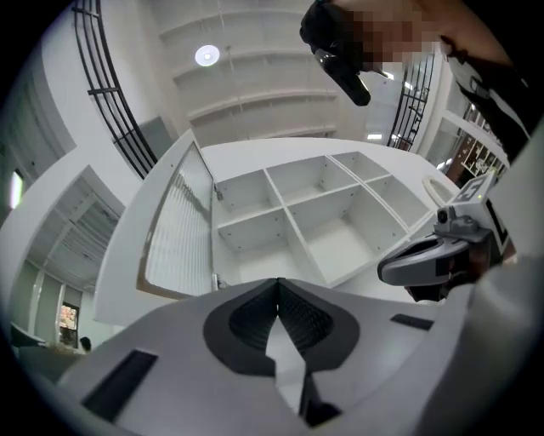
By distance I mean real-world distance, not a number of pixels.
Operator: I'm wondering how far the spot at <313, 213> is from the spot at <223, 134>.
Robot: 4.47 meters
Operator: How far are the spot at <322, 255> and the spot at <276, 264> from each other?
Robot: 0.23 meters
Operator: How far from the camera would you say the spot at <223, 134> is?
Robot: 3.64 meters
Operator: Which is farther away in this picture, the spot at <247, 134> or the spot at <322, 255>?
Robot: The spot at <247, 134>
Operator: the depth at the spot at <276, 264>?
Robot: 0.60 meters
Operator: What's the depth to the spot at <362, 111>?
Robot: 3.13 meters
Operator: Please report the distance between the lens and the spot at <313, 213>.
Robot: 0.58 meters
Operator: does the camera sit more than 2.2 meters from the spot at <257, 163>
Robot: No
